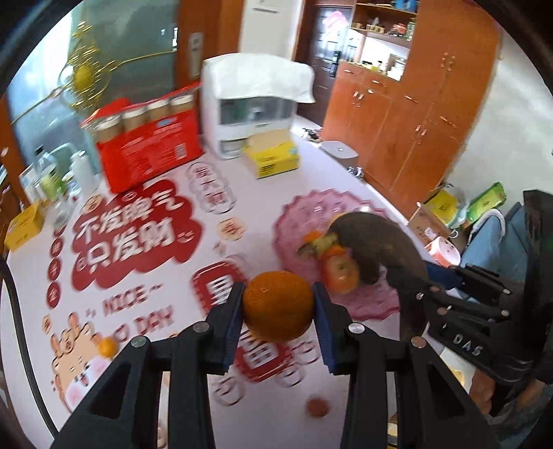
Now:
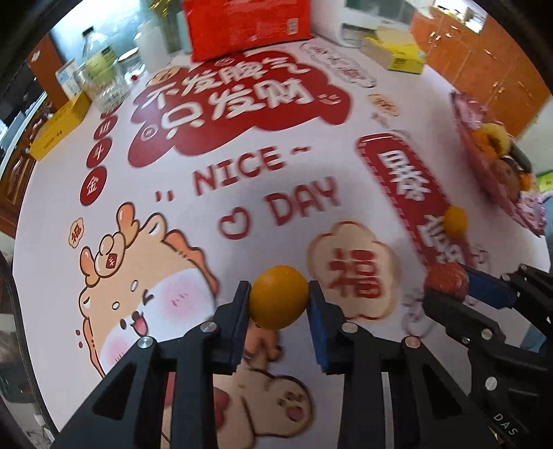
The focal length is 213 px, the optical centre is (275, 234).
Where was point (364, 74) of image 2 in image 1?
[228, 195]
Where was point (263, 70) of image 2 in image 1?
[150, 209]
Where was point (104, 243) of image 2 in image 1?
[64, 334]
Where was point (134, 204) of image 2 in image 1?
[77, 314]
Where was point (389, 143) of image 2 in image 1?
[219, 271]
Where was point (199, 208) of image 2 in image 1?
[106, 322]
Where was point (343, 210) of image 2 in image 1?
[174, 326]
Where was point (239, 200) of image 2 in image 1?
[124, 320]
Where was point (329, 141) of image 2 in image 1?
[174, 278]
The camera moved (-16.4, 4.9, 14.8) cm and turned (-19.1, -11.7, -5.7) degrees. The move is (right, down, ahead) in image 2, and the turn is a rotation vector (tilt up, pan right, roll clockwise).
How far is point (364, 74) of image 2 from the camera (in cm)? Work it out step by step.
Same point in image 1: (228, 195)
Lens distortion: too large to triangulate
Estimated depth: about 28.8 cm
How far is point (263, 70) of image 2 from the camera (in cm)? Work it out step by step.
Same point in image 1: (150, 209)
Lens distortion: too large to triangulate
Estimated depth: about 27.8 cm
